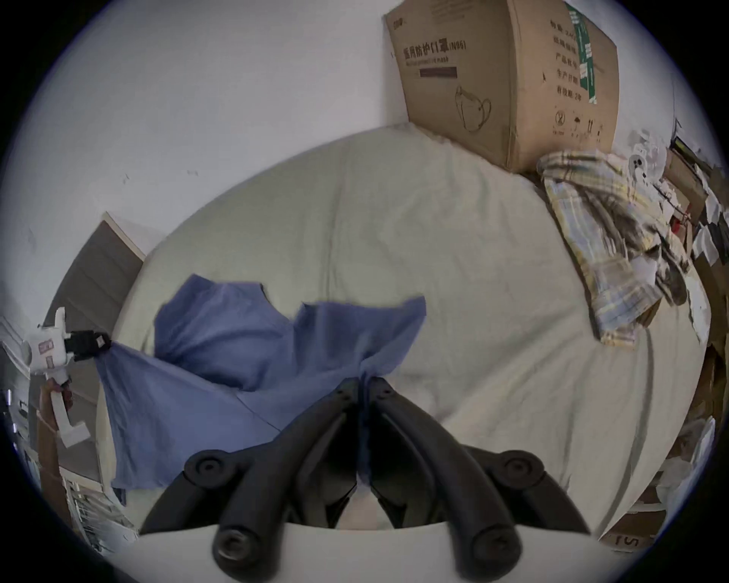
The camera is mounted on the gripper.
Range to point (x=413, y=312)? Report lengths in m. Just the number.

0.226

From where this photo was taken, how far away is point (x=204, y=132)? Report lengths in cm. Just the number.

52.2

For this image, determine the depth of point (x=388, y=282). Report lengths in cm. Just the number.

25.6

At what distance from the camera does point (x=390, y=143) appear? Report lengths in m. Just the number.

0.544

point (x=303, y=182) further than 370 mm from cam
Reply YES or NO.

YES

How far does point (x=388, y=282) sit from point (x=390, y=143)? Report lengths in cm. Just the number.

52.2

